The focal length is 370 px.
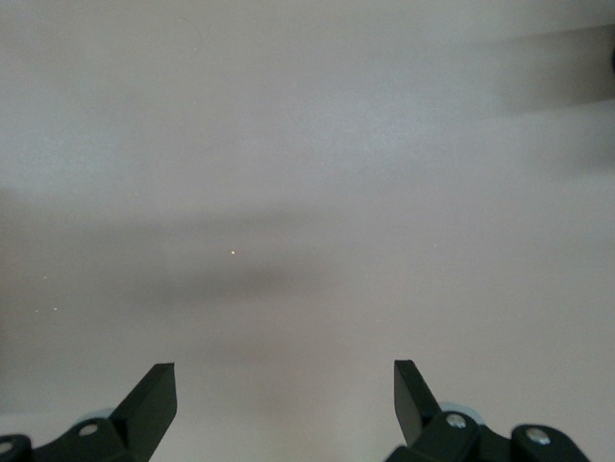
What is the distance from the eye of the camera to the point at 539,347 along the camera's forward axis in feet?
1.963

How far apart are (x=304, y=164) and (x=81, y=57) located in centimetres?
36.2

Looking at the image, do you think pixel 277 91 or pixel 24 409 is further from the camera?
pixel 24 409

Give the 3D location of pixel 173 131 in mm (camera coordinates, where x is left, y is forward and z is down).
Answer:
(205, 556, -152)

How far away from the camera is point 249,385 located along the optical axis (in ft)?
2.063

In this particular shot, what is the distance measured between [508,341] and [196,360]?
20.27 inches

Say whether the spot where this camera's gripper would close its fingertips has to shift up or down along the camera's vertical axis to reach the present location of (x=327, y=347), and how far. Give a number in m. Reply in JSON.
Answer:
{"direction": "down", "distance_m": 0.130}

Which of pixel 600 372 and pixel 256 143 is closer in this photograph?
pixel 256 143

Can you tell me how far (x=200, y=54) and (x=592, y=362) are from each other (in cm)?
77.8

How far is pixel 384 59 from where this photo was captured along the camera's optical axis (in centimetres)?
52.7

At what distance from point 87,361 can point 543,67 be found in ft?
2.788

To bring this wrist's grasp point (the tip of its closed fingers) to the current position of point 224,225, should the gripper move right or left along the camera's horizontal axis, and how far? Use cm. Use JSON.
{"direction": "left", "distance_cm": 12.2}

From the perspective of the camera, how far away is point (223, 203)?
22.58 inches

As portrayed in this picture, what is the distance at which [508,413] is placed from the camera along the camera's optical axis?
622 mm

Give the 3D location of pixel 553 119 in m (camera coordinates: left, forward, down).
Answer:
(-0.353, 0.533, -0.163)

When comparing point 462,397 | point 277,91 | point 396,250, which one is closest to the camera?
point 277,91

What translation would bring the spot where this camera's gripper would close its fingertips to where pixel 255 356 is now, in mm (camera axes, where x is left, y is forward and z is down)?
(80, 455, 147)

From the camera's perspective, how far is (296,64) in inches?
20.97

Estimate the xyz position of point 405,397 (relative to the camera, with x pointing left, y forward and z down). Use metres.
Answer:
(-0.035, 0.137, 0.061)

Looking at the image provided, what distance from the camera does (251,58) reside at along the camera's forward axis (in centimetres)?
53.3

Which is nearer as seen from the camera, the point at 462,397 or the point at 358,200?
the point at 358,200

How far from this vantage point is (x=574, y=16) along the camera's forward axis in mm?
508

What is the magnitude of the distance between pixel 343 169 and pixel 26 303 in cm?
56.8

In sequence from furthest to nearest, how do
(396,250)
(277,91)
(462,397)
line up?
(462,397)
(396,250)
(277,91)

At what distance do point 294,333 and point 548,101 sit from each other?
0.516 meters

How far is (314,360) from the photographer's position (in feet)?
2.022

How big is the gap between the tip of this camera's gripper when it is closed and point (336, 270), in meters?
0.426
